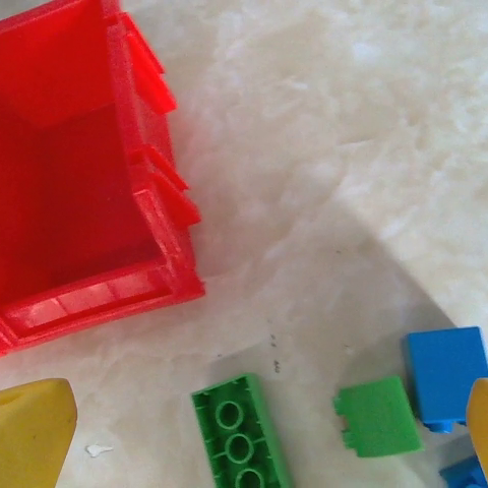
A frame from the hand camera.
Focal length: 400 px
### To push the long green brick at pixel (240, 437) toward the blue brick at pixel (444, 374), which side of the long green brick at pixel (240, 437) does my hand go on, right or left, from the camera's view?
[A] left
[B] right
[A]

### An arrow drawn on the photo from the long green brick at pixel (240, 437) to the small green brick at pixel (379, 415) points which way horizontally, right or left?
[A] left
[B] right
[B]

### If the blue brick at pixel (444, 374) slid straight away from the gripper, which way would it move across this image, right or left?
[A] left
[B] right
[B]

